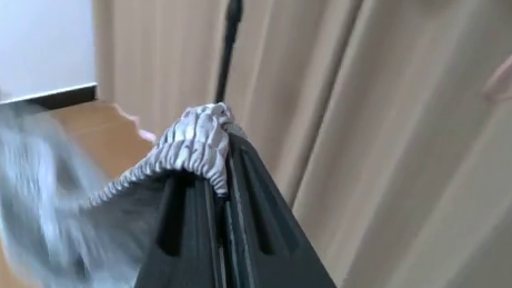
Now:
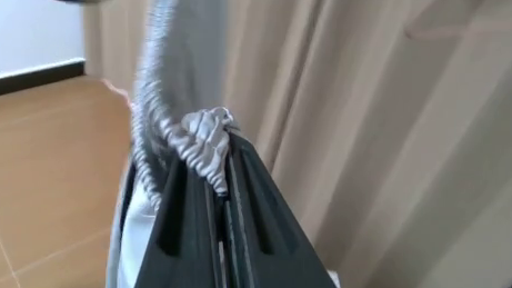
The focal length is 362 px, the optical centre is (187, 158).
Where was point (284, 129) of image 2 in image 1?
[305, 170]
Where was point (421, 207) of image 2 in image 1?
[461, 266]
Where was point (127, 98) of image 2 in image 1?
[136, 124]
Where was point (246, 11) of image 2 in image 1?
[265, 45]
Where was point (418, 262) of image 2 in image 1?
out of view
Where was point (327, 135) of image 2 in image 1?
[352, 179]
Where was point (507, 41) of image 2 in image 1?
out of view
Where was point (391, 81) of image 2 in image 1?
[428, 126]
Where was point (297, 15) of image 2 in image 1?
[321, 50]
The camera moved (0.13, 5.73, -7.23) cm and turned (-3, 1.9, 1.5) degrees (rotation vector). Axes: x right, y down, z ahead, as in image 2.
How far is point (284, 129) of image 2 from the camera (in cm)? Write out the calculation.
Match in image 1: (305, 170)
Lens distortion: small
Corrected for the turn = (305, 170) rotated by (3, -1.9, -1.5) degrees = (292, 148)
Shift in y = 148 - 129 = 19 px
Pixels from centre = 148 - 158 = -10 px
Depth = (focal length * move down - pixels from centre * move ahead) / shift = (362 * 5.73 - (-10) * (-7.23)) / 19 = (2074.26 - 72.3) / 19 = 2001.96 / 19 = 105.4 cm
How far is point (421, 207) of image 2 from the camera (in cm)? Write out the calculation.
Match in image 1: (461, 266)
Lens distortion: too large to triangulate
Depth by eye: about 88.1 cm
